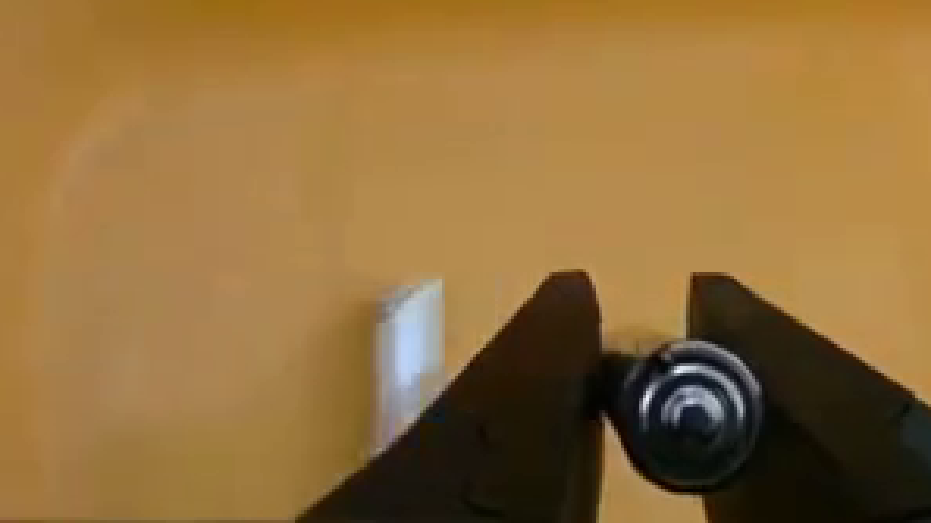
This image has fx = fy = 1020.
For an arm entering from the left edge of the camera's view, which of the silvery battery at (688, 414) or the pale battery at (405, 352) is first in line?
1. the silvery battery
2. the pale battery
2
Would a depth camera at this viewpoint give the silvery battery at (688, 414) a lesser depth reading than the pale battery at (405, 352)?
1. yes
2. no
1
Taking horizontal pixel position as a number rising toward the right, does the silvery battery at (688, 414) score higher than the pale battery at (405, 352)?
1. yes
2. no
1
